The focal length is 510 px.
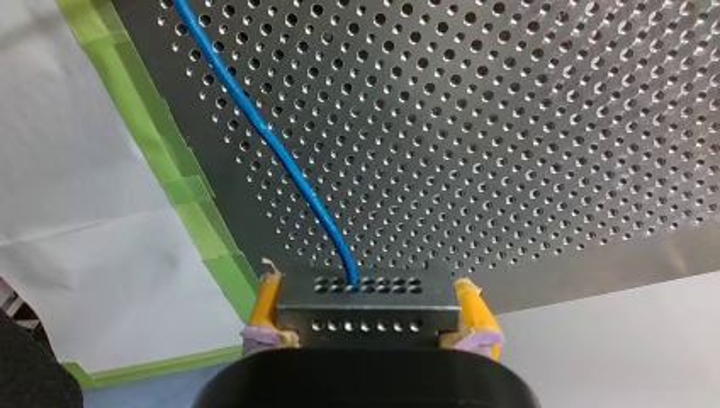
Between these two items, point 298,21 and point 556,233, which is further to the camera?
point 556,233

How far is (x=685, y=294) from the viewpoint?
50.4cm

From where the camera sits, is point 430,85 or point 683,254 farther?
point 683,254

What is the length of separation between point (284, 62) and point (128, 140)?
158 mm

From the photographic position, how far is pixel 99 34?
384 mm

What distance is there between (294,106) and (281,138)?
3.2 centimetres

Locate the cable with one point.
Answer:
(279,152)

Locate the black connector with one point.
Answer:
[364, 315]

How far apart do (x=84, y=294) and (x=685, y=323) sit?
0.64 metres

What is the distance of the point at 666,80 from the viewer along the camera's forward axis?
379 mm

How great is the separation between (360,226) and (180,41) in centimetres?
21.4

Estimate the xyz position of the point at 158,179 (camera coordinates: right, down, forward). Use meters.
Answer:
(-0.181, -0.035, 0.456)

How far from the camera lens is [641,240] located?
1.530 feet

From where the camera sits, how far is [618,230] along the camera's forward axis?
1.516 ft

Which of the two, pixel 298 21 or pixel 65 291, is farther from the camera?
pixel 65 291

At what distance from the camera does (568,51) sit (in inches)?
14.61

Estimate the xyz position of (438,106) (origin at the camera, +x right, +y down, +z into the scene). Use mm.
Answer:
(60, -88, 401)

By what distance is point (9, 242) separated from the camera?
0.54 m

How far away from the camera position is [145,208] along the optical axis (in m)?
0.48
